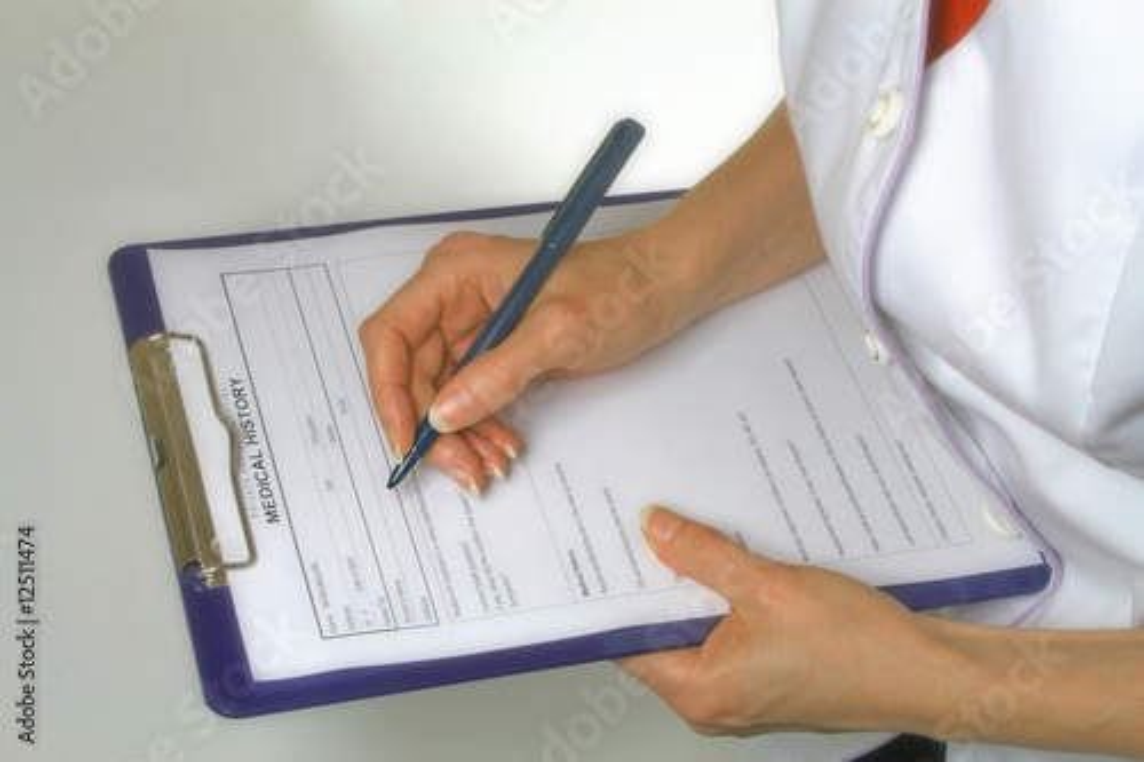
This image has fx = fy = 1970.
Prompt: Compute the depth of the pen at [543, 262] in camera coordinates. Use cm. Reply in plain English.
Response: I'd estimate 71.6 centimeters.

Prompt: Looking at this photo, what's the depth of the white paper form, in cm? Reply in plain English.
Response: Somewhere near 70.6 centimeters.

Prompt: which of the spot at pixel [506, 106] and the spot at pixel [522, 623] does the camera see from farther away
Reply in plain English.
Response: The spot at pixel [506, 106] is more distant.

Prompt: So which is further, the spot at pixel [499, 129] or the spot at pixel [648, 607]? Reply in plain English.
Response: It's the spot at pixel [499, 129].

